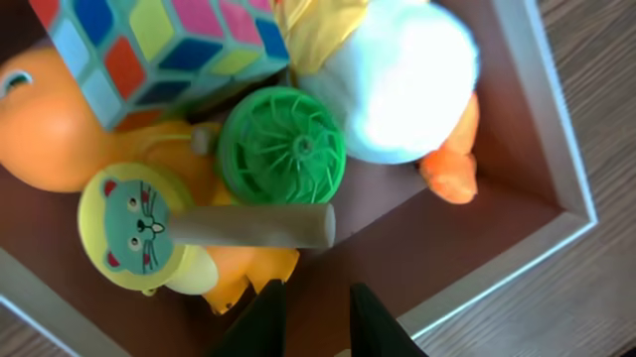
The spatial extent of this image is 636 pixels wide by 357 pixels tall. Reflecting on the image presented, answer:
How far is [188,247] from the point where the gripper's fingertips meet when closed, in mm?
61

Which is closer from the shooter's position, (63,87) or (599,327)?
(63,87)

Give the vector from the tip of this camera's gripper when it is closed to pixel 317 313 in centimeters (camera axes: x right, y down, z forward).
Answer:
(0.0, 3.8, 7.6)

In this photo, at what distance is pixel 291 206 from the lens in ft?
0.344

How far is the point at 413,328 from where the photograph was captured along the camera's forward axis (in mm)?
141

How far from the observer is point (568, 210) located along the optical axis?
0.140m

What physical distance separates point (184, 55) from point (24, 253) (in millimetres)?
93

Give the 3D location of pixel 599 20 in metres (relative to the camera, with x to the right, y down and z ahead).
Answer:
(0.178, -0.101, 0.203)

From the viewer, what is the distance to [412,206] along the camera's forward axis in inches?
8.21

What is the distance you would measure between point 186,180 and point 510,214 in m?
0.152

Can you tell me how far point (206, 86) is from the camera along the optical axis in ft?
0.397

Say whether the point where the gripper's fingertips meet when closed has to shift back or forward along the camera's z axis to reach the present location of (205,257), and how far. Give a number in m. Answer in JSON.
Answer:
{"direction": "forward", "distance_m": 0.041}

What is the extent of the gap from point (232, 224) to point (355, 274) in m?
0.096

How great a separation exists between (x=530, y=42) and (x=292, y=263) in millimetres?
132

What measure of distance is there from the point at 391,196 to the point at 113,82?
166 mm

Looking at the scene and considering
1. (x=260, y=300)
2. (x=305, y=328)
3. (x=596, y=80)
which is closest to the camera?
(x=260, y=300)

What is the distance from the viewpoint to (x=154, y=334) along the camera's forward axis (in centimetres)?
14.5

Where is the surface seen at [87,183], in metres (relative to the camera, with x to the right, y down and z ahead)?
(-0.093, 0.002, 0.128)

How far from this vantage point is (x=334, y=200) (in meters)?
0.211

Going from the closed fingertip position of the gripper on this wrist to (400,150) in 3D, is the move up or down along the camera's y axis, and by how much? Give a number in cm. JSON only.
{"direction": "up", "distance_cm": 4.6}

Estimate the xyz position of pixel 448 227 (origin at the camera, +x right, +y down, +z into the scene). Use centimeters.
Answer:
(7.0, 2.6, 17.4)

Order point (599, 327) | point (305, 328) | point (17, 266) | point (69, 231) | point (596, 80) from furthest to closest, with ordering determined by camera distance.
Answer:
point (599, 327) > point (596, 80) > point (305, 328) > point (69, 231) > point (17, 266)

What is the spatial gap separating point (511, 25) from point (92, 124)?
0.512ft

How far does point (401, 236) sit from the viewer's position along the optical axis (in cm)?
18.9

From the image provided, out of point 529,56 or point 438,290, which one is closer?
point 529,56

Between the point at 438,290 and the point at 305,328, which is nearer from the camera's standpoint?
the point at 438,290

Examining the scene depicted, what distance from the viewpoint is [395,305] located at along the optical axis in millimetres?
151
